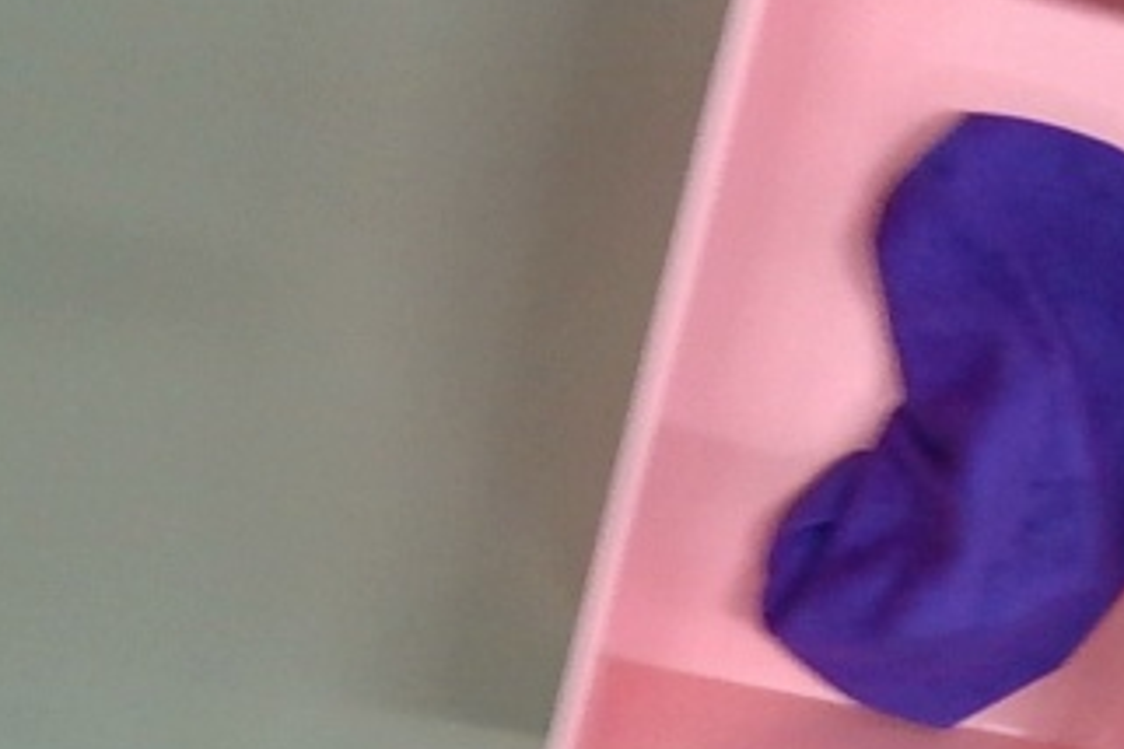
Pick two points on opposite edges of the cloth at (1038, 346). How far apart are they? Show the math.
True size ≈ 23.8 cm
Endpoints: (912, 720), (1107, 143)
Size in pixels = √((1107 − 912)² + (720 − 143)²) = 609 px
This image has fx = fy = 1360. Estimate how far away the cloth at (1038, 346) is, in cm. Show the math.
Distance = focal length × true size / size in pixels = 1360 × 23.8 / 609 = 53.1 cm
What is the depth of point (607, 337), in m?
0.496
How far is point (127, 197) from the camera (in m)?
0.469
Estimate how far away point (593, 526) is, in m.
0.525
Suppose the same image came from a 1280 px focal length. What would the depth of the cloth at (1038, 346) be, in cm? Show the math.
Distance = focal length × true size / size in pixels = 1280 × 23.8 / 609 = 50.0 cm
